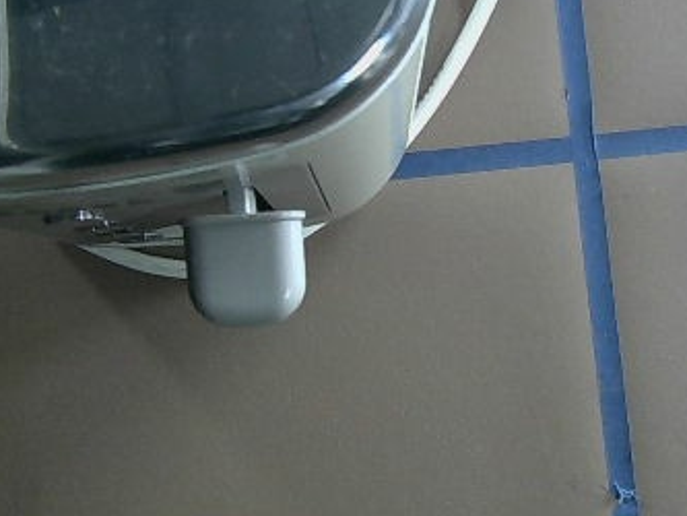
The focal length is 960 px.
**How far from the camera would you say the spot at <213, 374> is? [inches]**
14.1 in

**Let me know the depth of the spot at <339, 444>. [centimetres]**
35.4 cm

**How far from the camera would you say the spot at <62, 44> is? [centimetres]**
18.0 cm

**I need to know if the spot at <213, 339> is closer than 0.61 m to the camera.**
yes

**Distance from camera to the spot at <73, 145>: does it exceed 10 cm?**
yes

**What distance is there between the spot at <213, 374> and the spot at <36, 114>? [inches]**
7.5 in

